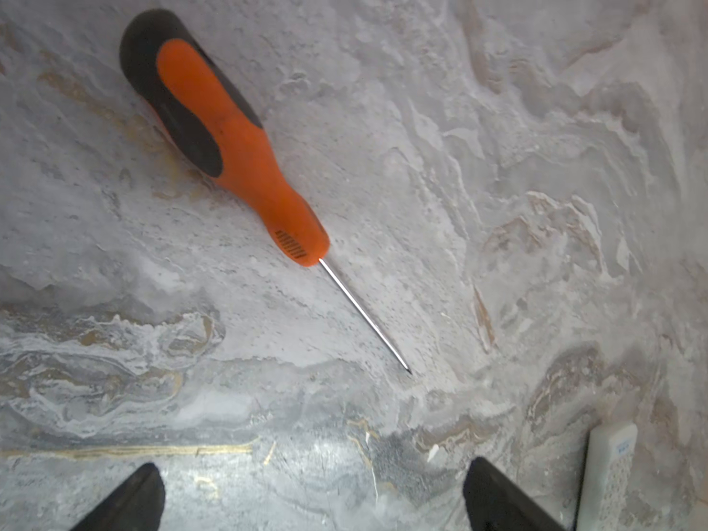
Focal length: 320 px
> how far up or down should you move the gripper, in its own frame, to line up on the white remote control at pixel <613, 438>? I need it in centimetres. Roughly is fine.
Down: 16 centimetres
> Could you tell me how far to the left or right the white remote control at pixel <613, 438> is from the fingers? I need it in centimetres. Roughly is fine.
Right: 28 centimetres
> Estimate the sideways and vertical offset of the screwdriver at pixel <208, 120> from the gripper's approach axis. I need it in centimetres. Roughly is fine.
Left: 3 centimetres; up: 9 centimetres
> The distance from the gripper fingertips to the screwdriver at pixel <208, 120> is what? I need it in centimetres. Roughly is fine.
11 centimetres
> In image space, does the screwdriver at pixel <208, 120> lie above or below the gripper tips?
Above
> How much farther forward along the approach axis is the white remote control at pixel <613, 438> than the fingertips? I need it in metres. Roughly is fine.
0.15 metres
